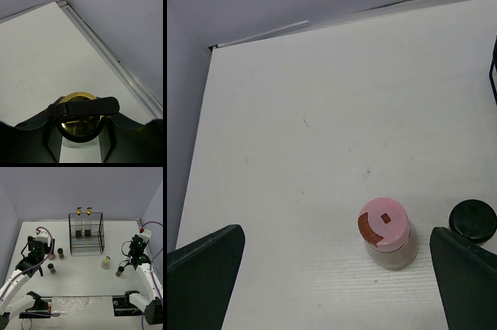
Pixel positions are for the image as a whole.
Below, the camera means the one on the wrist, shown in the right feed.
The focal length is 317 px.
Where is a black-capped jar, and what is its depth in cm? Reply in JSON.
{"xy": [473, 219], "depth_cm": 27.6}
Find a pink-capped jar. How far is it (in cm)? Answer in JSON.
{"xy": [384, 231], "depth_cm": 28.8}
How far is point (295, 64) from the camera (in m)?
0.529
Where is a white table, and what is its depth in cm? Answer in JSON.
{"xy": [295, 143], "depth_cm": 47.2}
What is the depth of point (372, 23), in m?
0.522
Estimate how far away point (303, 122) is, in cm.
48.3
